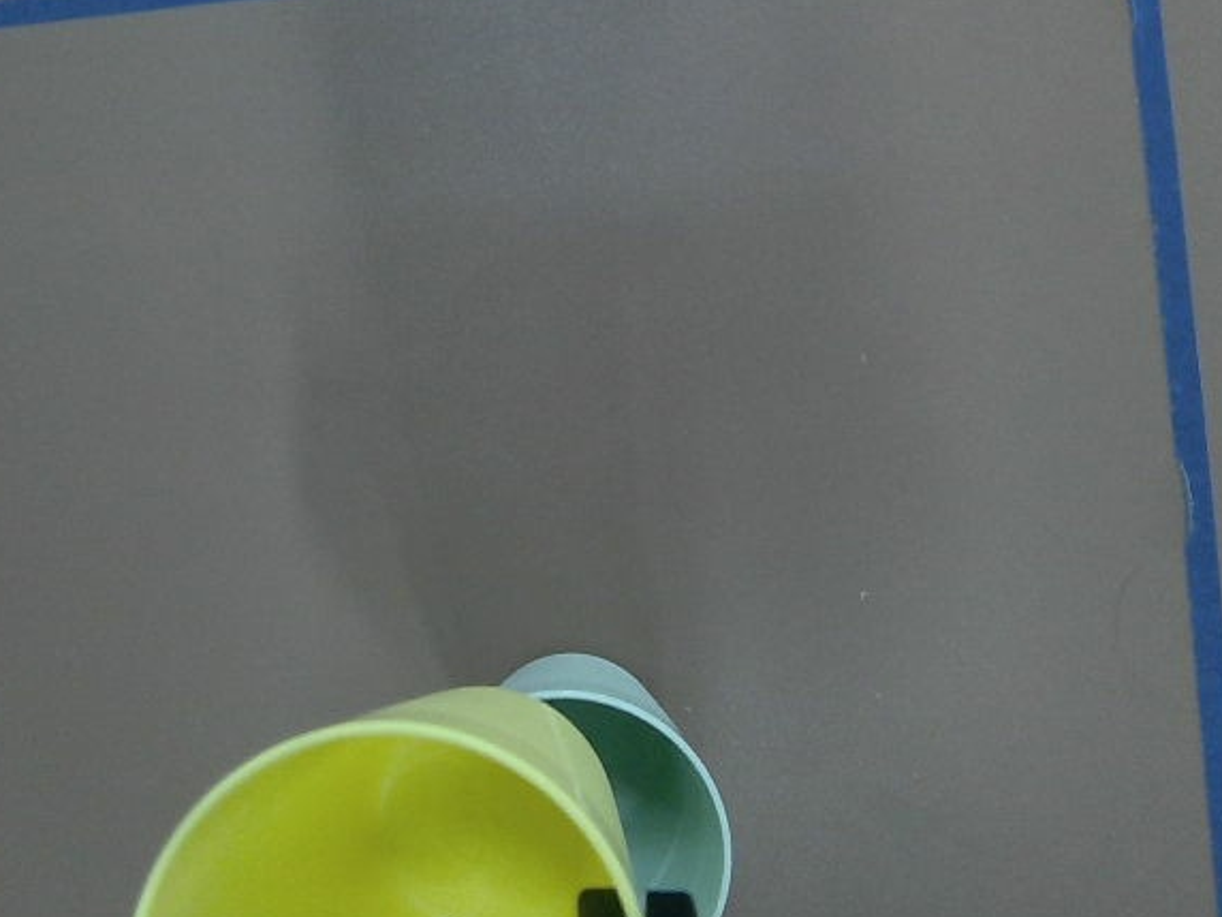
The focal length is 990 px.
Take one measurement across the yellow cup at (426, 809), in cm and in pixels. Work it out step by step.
Real size ≈ 7.2 cm
Endpoints: (193, 809), (616, 809)
Apparent size = 616 − 193 = 423 px
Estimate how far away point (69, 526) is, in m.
0.32
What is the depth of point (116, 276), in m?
0.32
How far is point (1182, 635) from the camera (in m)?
0.30
